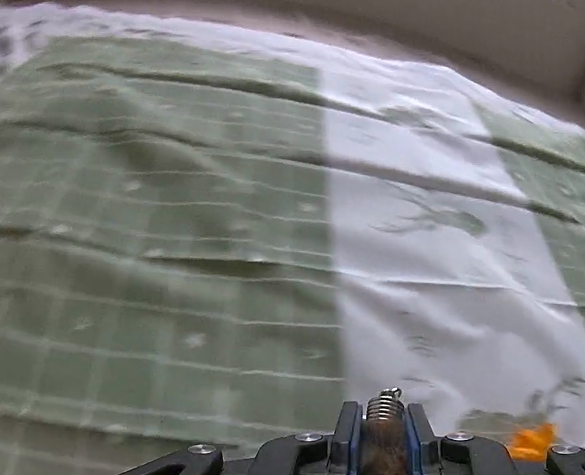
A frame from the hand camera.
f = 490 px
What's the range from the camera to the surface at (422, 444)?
4.0 inches.
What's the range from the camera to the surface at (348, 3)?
66.7 inches.
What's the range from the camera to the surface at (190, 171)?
21.5 inches.
